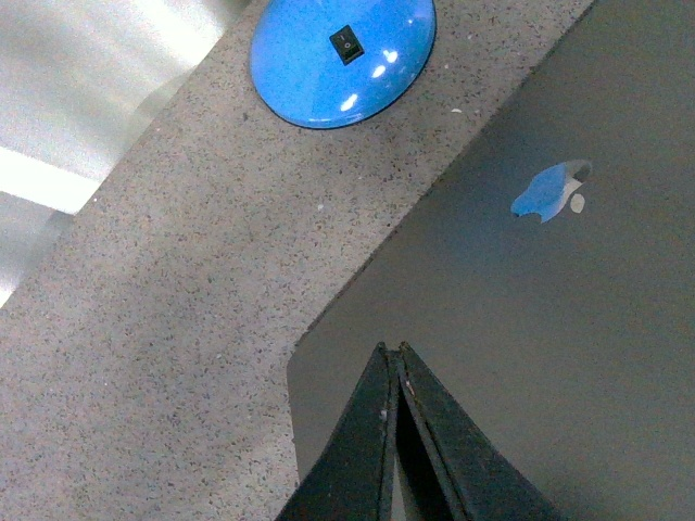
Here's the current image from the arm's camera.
Roughly how far is the spot at pixel [189, 225] from the logo at pixel [551, 195] in the actual scene? Give it in mm. Return JSON.
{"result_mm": 248}

Roughly how far is the spot at pixel [522, 106] from the spot at pixel [426, 389] in the actual scene? Give it in mm. Return JSON.
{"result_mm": 231}

Roughly how far is the spot at pixel [244, 421] from the spot at pixel [89, 500] in the actual scene? Give it in mm. Return JSON.
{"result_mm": 137}

Roughly how far is the spot at pixel [536, 296] from the spot at pixel [626, 58] in the actual scene? Give it in mm. Return JSON.
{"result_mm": 146}

Estimate the camera's range to the logo at pixel [551, 195]. Give it in mm. Return JSON.
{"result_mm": 237}

Tell me the distance between the camera and the spot at pixel [536, 296]. Give it in mm. Return JSON.
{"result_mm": 227}

600 millimeters: is the spot at pixel [244, 421] farther than that from the camera? Return JSON.
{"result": false}

What's the distance from my viewpoint to the spot at pixel [189, 225]? Give it in mm. Return JSON.
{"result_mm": 327}

